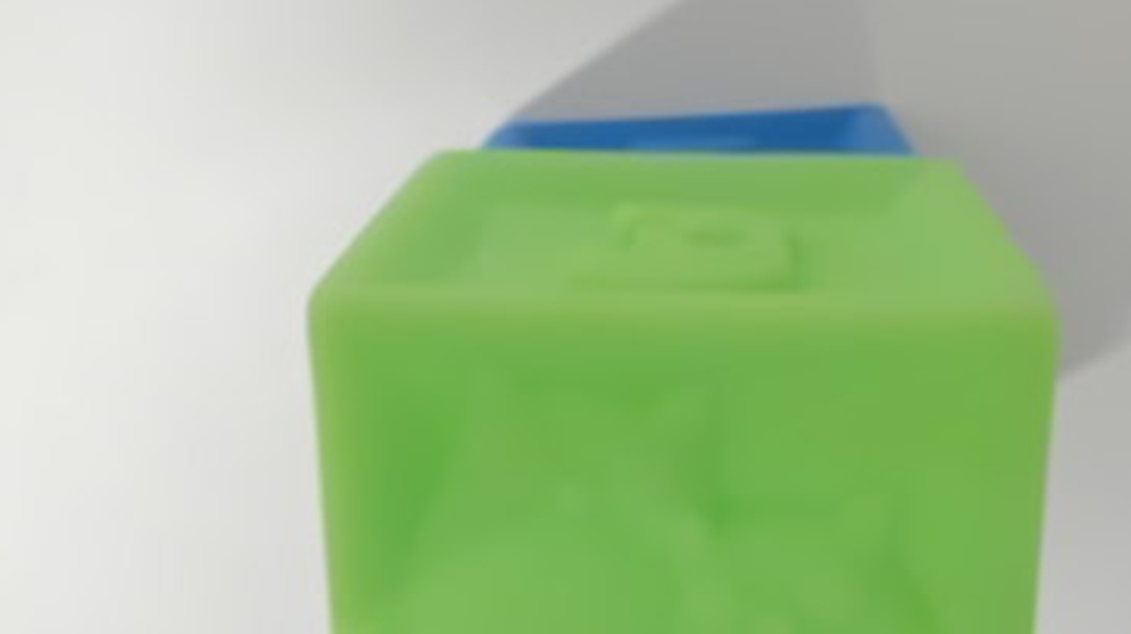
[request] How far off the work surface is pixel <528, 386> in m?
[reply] 0.102 meters
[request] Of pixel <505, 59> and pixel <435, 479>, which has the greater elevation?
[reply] pixel <435, 479>
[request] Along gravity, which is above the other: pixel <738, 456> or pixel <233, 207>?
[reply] pixel <738, 456>
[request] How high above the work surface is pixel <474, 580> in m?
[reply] 0.102 meters
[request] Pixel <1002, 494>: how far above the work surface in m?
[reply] 0.102 meters
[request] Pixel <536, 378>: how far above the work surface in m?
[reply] 0.102 meters
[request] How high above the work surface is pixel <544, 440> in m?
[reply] 0.102 meters
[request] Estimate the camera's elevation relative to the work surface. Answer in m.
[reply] 0.211 meters
